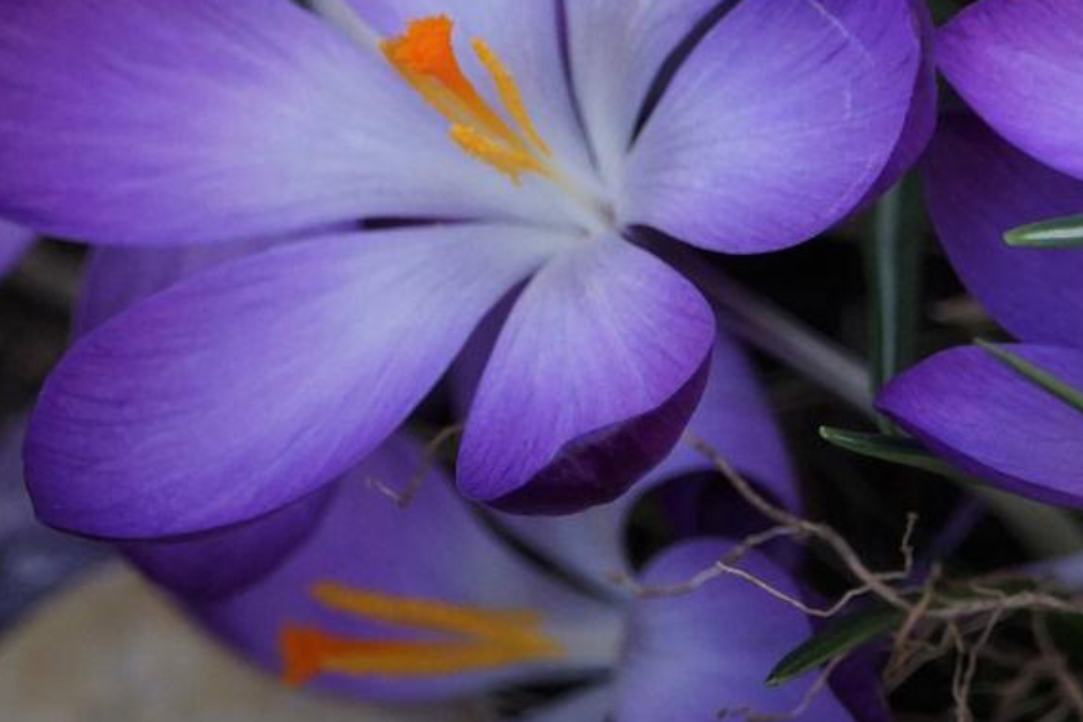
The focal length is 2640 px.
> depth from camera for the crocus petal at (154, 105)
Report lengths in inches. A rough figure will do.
5 in
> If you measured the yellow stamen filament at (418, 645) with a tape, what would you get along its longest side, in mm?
16 mm
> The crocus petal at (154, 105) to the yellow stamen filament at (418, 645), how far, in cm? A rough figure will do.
4 cm
